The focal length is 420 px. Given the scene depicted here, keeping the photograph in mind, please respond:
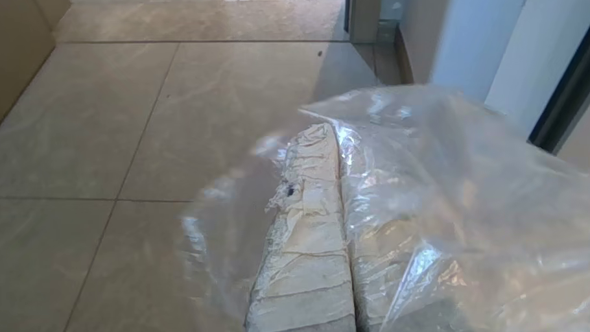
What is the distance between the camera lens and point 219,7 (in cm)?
146.3

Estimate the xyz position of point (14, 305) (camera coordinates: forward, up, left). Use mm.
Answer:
(798, -267, 536)

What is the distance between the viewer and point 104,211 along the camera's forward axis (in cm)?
93.0

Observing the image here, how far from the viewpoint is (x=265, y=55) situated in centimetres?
127.3

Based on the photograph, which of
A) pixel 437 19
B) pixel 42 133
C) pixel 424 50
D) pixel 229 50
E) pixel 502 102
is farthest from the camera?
pixel 229 50

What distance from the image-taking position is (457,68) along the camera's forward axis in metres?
0.766

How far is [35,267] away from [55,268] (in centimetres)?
4.4

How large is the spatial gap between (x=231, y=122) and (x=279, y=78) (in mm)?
211

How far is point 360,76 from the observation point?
1197 millimetres

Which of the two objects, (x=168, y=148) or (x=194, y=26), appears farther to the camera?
(x=194, y=26)

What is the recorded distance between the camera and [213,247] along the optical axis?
0.857 metres

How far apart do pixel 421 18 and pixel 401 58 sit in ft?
0.617

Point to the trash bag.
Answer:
(467, 214)

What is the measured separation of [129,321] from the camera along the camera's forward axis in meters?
0.771

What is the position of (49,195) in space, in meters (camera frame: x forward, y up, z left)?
(0.965, -0.068, 0.567)

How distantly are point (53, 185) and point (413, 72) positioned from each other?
0.925 meters

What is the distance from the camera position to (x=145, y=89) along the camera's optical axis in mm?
1194
